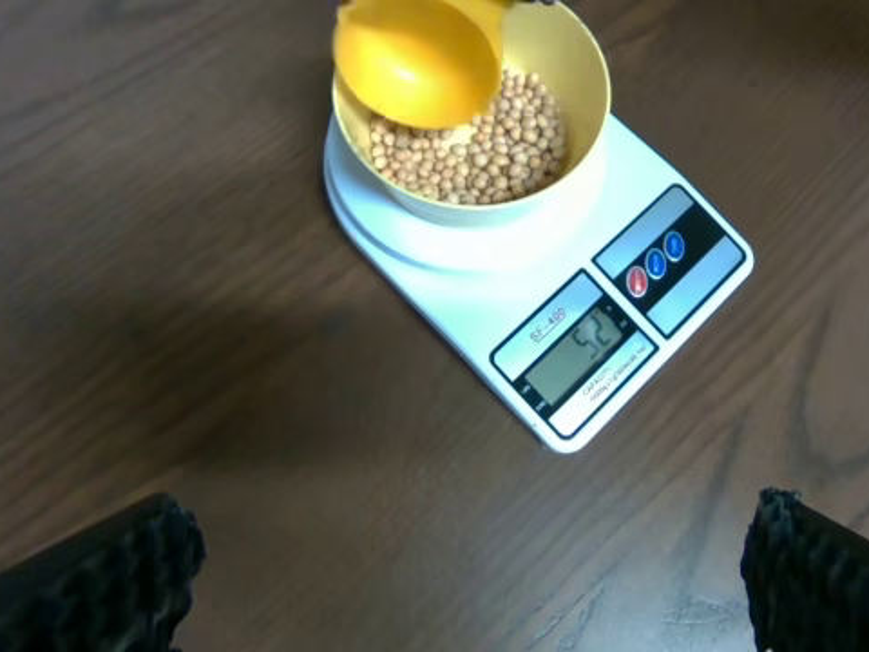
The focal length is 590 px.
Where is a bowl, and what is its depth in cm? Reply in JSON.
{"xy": [551, 46], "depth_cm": 27.9}
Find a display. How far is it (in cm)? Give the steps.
Location: (591, 341)
Edges: (539, 392), (611, 320)
Size in pixels = sqrt((611 - 539)^2 + (392 - 320)^2) = 102 px
Real size: about 5.1 cm
Depth = focal length * real size / size in pixels = 590 * 5.1 / 102 = 29.5 cm
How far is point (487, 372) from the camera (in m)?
0.28
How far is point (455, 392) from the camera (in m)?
0.29
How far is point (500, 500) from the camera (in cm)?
27.8
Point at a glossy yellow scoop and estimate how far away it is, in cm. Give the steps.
Location: (419, 47)
Edges: (335, 64), (500, 64)
Size in pixels = 500 - 335 = 165 px
Real size: about 6.6 cm
Depth = focal length * real size / size in pixels = 590 * 6.6 / 165 = 23.6 cm
